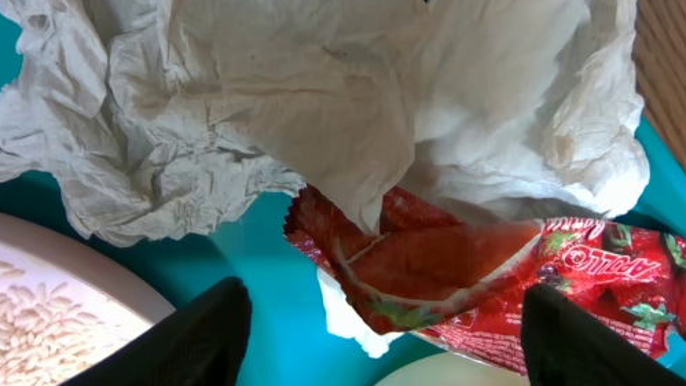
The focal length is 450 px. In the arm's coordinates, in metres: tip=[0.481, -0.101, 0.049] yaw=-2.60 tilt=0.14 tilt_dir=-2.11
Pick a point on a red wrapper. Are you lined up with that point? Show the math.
Red wrapper: pixel (436, 278)
Where the gripper would land: (377, 266)
Error right in the picture ≈ 0.015 m
Error up in the picture ≈ -0.006 m
Picture right, in the arm's axes = (cos(yaw), sin(yaw)) = (cos(-2.60), sin(-2.60)) = (-0.857, -0.516)
Picture up, in the arm's axes = (-sin(yaw), cos(yaw)) = (0.516, -0.857)
Move = error right · picture right + error up · picture up = 0.015 · (-0.857, -0.516) + (-0.006) · (0.516, -0.857) = (-0.016, -0.003) m
New position = tip + move = (0.481, -0.101) + (-0.016, -0.003) = (0.465, -0.104) m
Length of the move = √((-0.016)² + (-0.003)²) = 0.016 m
Lined up (within 0.02 m)? 0.016 < 0.02, so yes
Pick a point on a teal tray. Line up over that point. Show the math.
Teal tray: pixel (299, 357)
Where the gripper would land: (377, 266)
Error right in the picture ≈ -0.025 m
Error up in the picture ≈ -0.069 m
Picture right, in the arm's axes = (cos(yaw), sin(yaw)) = (cos(-2.60), sin(-2.60)) = (-0.857, -0.516)
Picture up, in the arm's axes = (-sin(yaw), cos(yaw)) = (0.516, -0.857)
Move = error right · picture right + error up · picture up = -0.025 · (-0.857, -0.516) + (-0.069) · (0.516, -0.857) = (-0.014, 0.072) m
New position = tip + move = (0.481, -0.101) + (-0.014, 0.072) = (0.467, -0.029) m
Length of the move = √((-0.014)² + 0.072²) = 0.073 m
Lined up before moving (within 0.02 m)? 0.073 ≥ 0.02, so no
